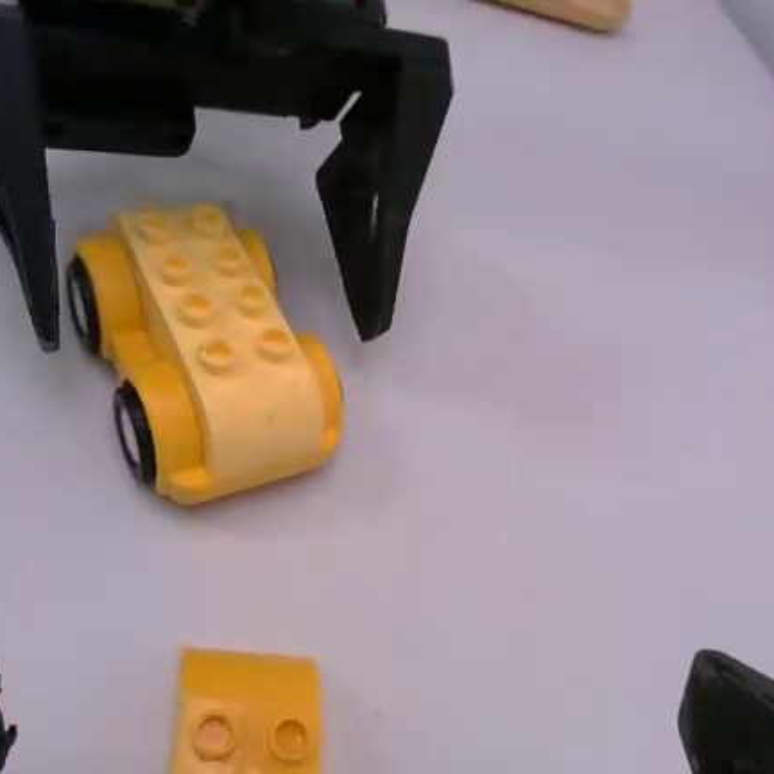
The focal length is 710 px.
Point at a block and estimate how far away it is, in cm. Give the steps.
Pixel: (240, 753)
Edge pixels: (170, 754), (321, 756)
Apparent size = √((321 − 170)² + (756 − 754)²) = 151 px
Physical size ≈ 3.2 cm
Depth = focal length × physical size ÷ apparent size = 710 × 3.2 ÷ 151 = 15.0 cm
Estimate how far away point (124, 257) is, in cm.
19.7
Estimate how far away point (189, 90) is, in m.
0.217
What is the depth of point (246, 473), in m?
0.186
